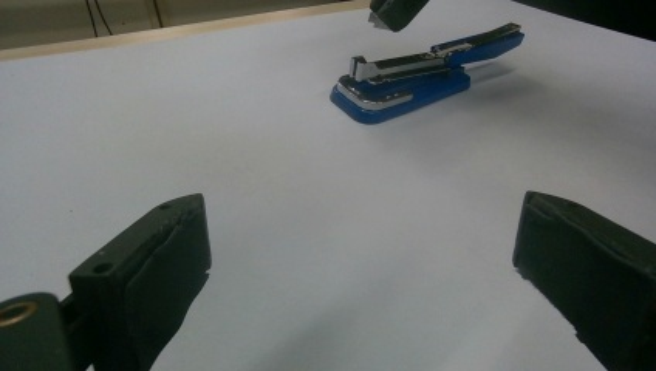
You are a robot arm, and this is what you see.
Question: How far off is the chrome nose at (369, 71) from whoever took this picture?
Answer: I'd say 26.0 cm.

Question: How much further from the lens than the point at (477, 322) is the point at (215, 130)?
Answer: The point at (215, 130) is farther by 9.5 cm.

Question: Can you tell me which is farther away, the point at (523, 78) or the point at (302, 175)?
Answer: I'd go with the point at (523, 78).

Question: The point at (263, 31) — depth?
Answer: Maybe 39.4 cm.

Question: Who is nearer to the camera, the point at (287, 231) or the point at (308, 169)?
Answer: Closer: the point at (287, 231)

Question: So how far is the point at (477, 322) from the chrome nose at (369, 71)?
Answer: Around 18.9 cm.

